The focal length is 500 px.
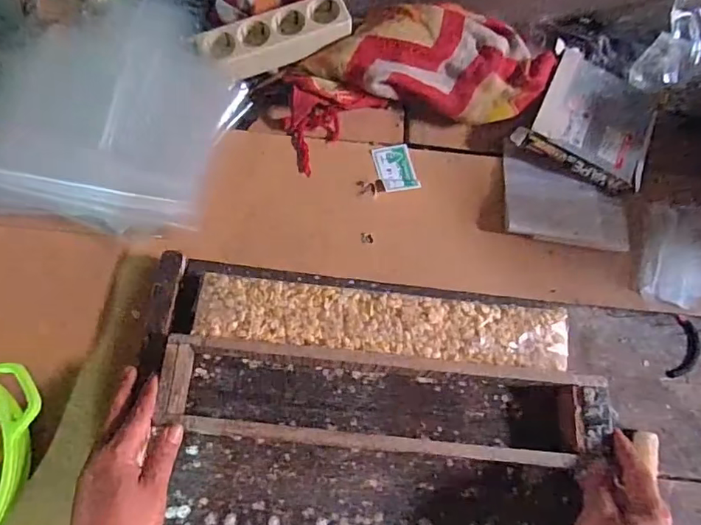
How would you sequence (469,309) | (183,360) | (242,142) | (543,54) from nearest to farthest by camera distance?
(183,360) < (469,309) < (242,142) < (543,54)

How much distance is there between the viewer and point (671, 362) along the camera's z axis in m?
0.558

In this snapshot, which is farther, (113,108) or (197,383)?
(113,108)

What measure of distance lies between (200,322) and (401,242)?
10.09 inches

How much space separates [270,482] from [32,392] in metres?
0.228

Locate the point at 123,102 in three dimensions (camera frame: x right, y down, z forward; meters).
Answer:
(-0.264, -0.184, 0.571)

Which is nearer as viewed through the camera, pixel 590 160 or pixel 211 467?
pixel 211 467

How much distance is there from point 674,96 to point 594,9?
165 mm

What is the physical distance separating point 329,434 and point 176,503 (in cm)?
15.7

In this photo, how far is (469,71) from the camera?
25.37 inches

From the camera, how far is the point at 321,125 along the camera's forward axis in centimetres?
63.2

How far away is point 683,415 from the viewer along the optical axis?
54.1 cm

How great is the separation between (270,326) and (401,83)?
335 millimetres

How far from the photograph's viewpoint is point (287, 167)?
608mm

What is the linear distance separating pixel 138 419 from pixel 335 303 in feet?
0.690

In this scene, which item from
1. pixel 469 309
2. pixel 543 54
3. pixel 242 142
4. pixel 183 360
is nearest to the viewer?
pixel 183 360

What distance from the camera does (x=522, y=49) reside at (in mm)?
649

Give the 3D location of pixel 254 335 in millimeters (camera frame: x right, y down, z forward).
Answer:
(-95, 72, 483)

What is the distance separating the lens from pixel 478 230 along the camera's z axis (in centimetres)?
62.0

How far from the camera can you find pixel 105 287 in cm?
52.7

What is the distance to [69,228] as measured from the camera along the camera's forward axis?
536mm

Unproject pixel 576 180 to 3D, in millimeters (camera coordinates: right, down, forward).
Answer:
(273, -99, 646)

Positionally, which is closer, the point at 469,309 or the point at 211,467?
the point at 211,467
